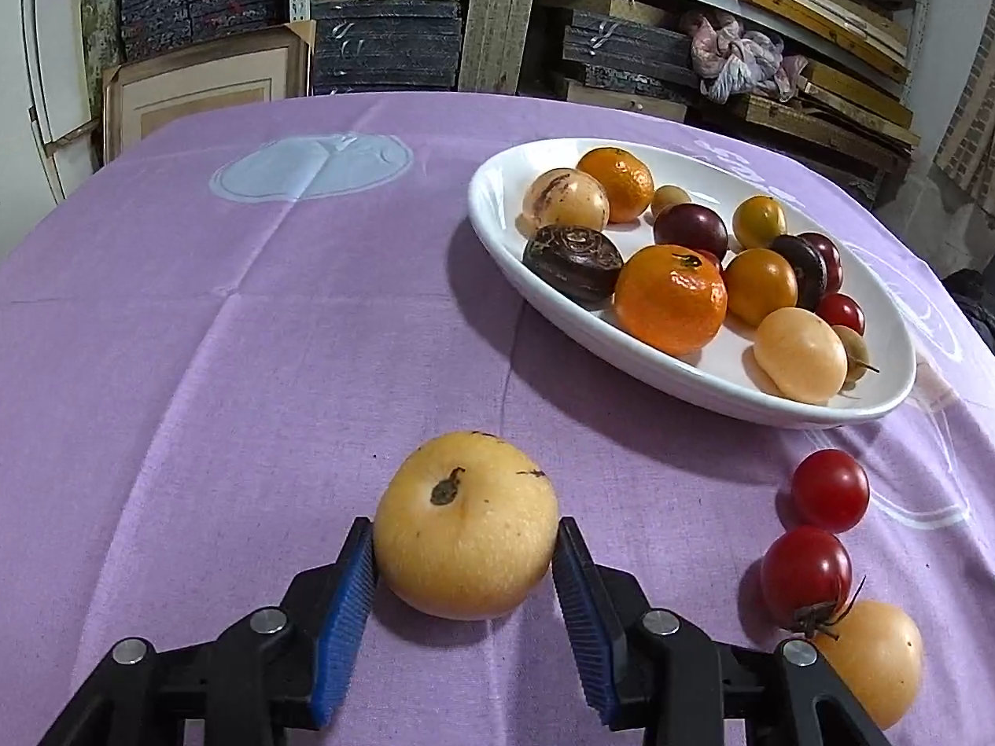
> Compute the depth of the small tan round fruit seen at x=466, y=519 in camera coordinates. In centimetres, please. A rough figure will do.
Around 10 centimetres.
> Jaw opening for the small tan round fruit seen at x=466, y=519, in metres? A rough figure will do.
Roughly 0.04 metres.
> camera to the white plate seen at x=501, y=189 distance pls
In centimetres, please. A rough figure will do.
I'd estimate 24 centimetres.
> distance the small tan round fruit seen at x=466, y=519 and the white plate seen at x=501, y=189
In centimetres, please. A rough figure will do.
It comes to 20 centimetres.
